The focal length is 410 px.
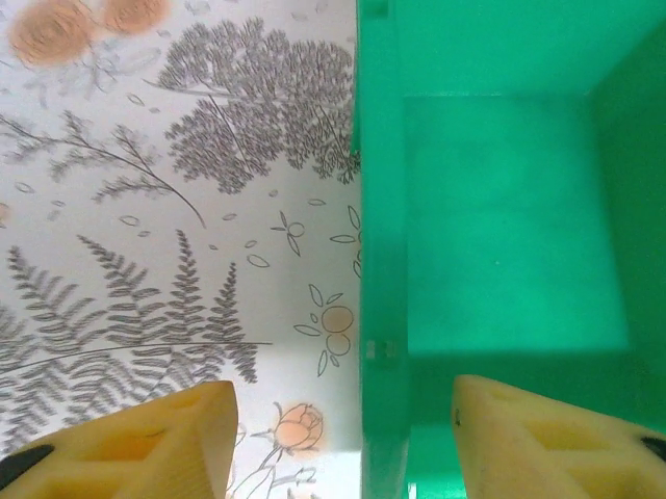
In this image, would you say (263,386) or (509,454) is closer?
(509,454)

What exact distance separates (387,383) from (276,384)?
0.086 metres

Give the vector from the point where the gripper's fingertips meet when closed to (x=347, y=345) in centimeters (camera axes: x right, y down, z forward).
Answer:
(0.2, 0.4, 7.0)

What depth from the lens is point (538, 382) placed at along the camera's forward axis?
0.157 metres

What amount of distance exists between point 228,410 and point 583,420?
2.71 inches

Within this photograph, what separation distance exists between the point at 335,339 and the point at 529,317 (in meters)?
0.079

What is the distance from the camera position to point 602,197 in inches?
6.75

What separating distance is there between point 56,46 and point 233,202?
123 millimetres

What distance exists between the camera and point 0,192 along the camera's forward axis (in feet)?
0.591

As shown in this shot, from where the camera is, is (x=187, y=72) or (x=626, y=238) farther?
(x=187, y=72)

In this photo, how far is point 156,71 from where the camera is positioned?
0.193 metres

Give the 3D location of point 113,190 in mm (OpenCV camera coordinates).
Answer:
(-99, -27, 180)

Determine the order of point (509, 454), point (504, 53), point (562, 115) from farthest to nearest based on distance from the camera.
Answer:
point (562, 115)
point (504, 53)
point (509, 454)

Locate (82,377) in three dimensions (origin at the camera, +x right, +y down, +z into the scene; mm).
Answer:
(-103, 52, 162)

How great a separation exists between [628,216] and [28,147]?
0.858ft

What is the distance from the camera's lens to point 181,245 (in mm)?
174

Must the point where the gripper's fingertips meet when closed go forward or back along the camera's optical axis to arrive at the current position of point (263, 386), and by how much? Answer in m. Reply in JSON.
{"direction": "forward", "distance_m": 0.067}

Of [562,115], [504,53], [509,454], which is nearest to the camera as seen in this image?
[509,454]

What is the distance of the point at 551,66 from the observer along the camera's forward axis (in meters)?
0.164

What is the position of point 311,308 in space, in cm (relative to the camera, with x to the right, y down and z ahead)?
(-1.0, 2.4, 16.7)

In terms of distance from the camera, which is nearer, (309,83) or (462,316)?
(462,316)

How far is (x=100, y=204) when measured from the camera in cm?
17.9

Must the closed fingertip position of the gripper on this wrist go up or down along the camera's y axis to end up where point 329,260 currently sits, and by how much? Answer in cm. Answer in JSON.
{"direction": "up", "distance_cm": 3.0}

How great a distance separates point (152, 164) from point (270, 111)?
0.059 m

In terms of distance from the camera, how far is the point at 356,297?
168 millimetres

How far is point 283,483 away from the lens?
0.501 ft

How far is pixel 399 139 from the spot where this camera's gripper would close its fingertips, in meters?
0.063
